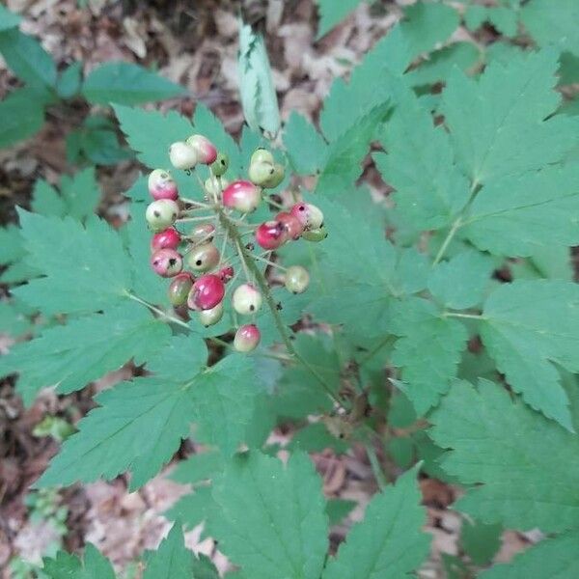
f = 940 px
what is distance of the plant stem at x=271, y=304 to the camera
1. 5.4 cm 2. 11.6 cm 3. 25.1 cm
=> 3.
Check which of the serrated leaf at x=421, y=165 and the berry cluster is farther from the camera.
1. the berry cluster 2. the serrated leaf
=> 2.
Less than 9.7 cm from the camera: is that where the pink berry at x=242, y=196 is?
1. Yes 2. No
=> 2.
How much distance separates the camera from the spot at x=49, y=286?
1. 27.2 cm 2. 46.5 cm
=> 1.
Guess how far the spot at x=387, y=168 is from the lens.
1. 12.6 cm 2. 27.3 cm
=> 2.
